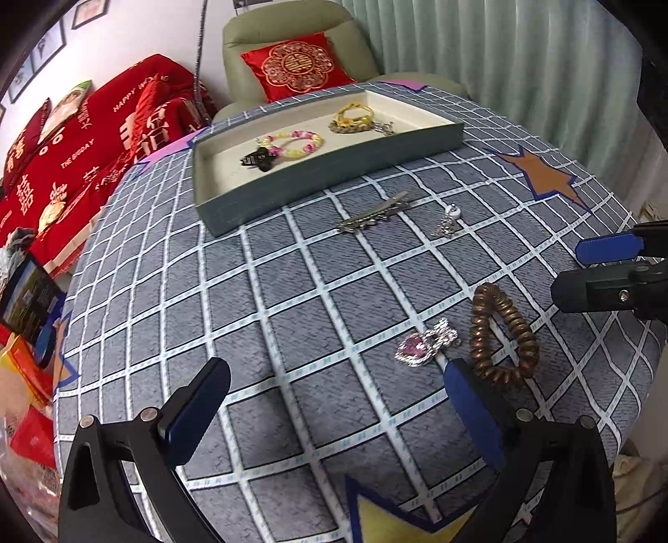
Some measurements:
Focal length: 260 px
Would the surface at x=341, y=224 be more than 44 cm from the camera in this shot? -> no
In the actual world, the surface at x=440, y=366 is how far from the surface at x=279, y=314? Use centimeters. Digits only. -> 9.5
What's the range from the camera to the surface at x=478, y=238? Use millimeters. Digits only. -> 167
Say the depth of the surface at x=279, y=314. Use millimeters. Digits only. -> 149
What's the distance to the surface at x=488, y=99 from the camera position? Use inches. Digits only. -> 25.6
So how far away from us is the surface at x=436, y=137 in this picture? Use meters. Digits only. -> 0.222
